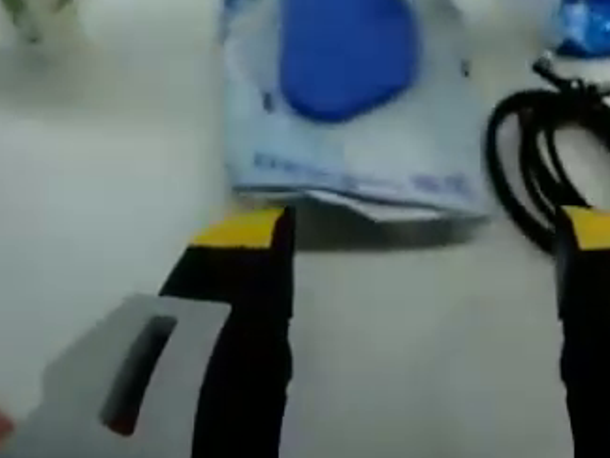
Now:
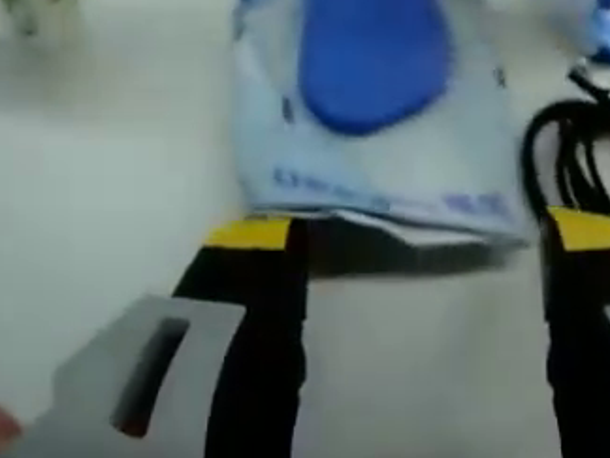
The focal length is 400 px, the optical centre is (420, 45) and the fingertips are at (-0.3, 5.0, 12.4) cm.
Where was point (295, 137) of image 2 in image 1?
[274, 126]
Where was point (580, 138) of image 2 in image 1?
[542, 126]
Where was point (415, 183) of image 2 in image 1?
[385, 166]
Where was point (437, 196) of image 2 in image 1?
[405, 177]
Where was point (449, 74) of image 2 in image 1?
[417, 66]
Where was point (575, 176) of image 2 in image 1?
[535, 161]
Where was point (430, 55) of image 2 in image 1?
[400, 49]
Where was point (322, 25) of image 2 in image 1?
[300, 26]
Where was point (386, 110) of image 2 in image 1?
[359, 99]
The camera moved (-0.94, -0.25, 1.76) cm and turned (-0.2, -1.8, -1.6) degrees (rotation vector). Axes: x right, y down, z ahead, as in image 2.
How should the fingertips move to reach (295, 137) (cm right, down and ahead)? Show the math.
In image 1: (274, 126)
Lens distortion: small
Without the rotation = (274, 126) rotated by (0.2, 1.8, 1.6) degrees = (286, 120)
Shift in y = 120 - 137 = -17 px
Pixels from centre = 120 - 45 = 75 px
Depth = (focal length * move down - pixels from centre * move ahead) / shift = (400 * (-0.25) - 75 * 1.76) / (-17) = (-100 - 132) / (-17) = -232 / (-17) = 13.6 cm
Right of the camera ≈ -4.5 cm
Down from the camera ≈ 3.3 cm
Offset = (right, down, depth) - fingertips = (-4.5, 3.3, 13.6) - (-0.3, 5.0, 12.4) = (-4.2, -1.7, 1.2) cm
Would closing now pinch that exact spot? maybe
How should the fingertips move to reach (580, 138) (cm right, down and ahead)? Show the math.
In image 1: (542, 126)
Lens distortion: too large to triangulate
Depth by eye ≈ 18.1 cm
Right of the camera ≈ 7.9 cm
Down from the camera ≈ 4.6 cm
Offset = (right, down, depth) - fingertips = (7.9, 4.6, 18.1) - (-0.3, 5.0, 12.4) = (8.2, -0.4, 5.7) cm
Would closing now pinch that exact spot? no
